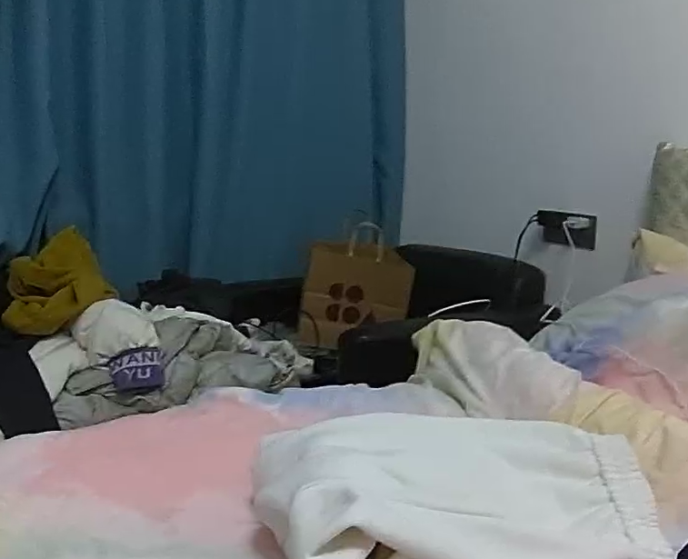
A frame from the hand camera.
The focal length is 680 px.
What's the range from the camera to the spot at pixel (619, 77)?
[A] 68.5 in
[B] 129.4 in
[A] 68.5 in
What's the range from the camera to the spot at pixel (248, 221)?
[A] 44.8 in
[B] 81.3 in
[B] 81.3 in
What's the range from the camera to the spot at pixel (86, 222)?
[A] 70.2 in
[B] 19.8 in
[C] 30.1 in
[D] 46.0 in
[A] 70.2 in
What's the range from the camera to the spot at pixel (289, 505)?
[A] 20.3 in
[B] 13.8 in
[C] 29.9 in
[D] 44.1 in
[A] 20.3 in
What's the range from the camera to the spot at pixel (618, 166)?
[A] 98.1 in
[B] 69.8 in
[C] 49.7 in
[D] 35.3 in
[B] 69.8 in
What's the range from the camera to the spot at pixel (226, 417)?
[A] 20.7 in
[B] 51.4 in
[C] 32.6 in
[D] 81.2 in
[C] 32.6 in
